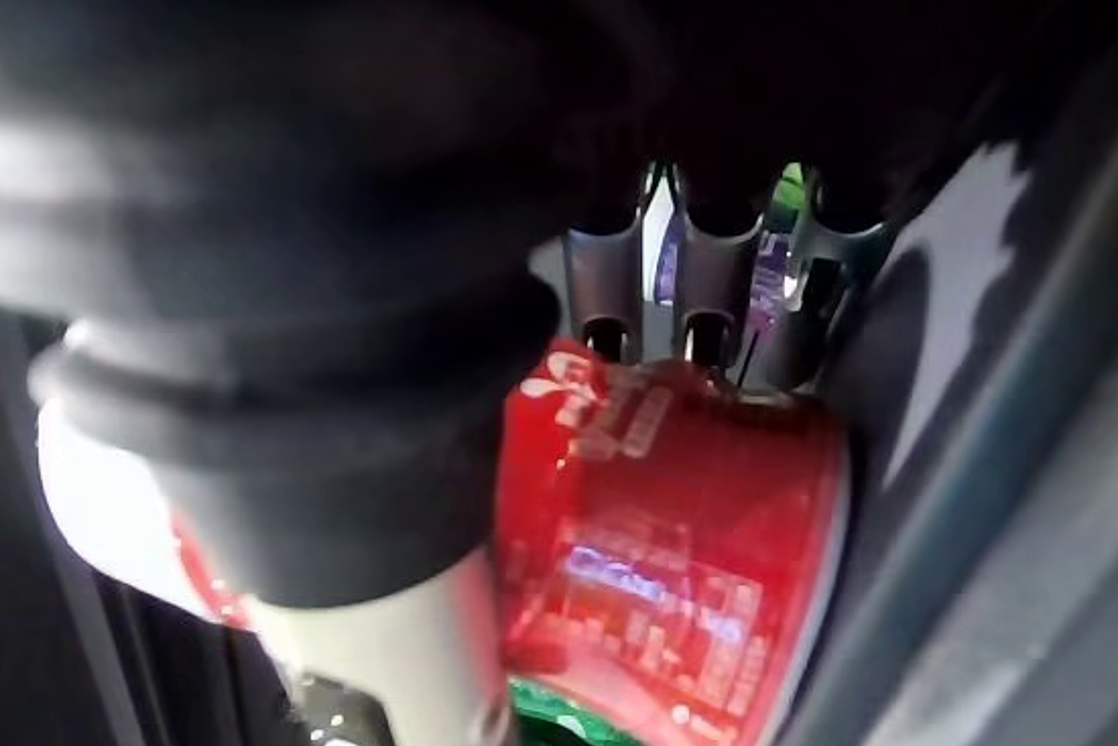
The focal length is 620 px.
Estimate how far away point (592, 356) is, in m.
0.12
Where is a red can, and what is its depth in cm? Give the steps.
Location: (673, 507)
Edges: (600, 713), (707, 376)
Size in pixels = √((707 − 600)² + (713 − 376)²) = 354 px
Real size ≈ 6.2 cm
Distance from the camera = focal length × real size / size in pixels = 620 × 6.2 / 354 = 10.9 cm
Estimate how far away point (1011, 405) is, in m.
0.07
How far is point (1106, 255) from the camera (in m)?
0.06
